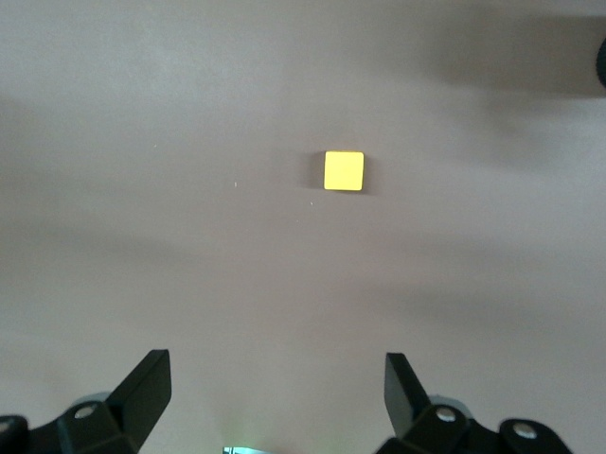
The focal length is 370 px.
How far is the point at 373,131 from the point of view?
51.5 cm

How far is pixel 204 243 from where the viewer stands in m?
0.57

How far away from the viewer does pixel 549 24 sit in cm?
46.9

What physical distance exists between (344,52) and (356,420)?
0.59m

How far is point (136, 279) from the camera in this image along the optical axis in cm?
59.3

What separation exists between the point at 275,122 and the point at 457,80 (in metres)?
0.26

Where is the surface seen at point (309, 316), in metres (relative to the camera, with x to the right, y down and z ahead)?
(0.006, 0.141, 0.588)

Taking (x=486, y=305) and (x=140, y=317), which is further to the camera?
(x=140, y=317)

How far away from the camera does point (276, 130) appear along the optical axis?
52.3cm

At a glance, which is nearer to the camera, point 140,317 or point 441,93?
point 441,93

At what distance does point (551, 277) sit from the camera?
1.795 ft

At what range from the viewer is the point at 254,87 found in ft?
1.68

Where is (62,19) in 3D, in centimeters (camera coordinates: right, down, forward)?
(-33.8, -29.2, 50.6)

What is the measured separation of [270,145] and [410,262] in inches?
10.74

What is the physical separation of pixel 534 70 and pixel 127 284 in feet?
2.22

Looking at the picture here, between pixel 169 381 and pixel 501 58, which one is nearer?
pixel 169 381

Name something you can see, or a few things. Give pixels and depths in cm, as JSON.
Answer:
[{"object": "block", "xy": [343, 169], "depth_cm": 47.6}]

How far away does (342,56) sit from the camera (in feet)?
1.62
